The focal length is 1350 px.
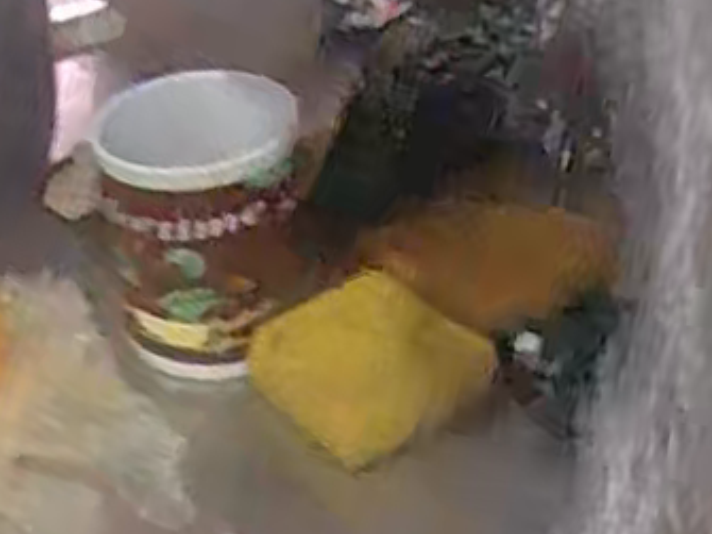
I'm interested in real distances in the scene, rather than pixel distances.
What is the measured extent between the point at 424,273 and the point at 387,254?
16 millimetres

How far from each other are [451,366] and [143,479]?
0.125m

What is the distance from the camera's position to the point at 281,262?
0.522m

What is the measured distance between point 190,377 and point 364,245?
88 mm

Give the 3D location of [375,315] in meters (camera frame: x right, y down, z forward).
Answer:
(0.007, 0.019, 0.531)

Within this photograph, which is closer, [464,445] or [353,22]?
[464,445]

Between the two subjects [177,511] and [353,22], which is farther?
[353,22]

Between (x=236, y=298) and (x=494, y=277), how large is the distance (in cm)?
10.0

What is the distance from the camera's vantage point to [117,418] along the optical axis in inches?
20.18

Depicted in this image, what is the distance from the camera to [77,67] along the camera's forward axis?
82.6 centimetres

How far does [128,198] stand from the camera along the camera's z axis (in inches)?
20.16

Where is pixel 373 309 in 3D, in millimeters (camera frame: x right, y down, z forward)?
(6, 16, 531)

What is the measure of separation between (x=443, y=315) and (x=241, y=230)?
8.6 centimetres

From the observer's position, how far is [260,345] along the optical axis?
1.739 feet

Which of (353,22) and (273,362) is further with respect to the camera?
(353,22)

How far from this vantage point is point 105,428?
0.507m

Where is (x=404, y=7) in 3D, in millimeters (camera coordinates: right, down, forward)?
(28, -150, 784)

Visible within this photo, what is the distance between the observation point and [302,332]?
53.0cm

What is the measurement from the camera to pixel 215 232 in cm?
49.9

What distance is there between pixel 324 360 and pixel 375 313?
2.7 cm

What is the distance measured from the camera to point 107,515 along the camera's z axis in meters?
0.479
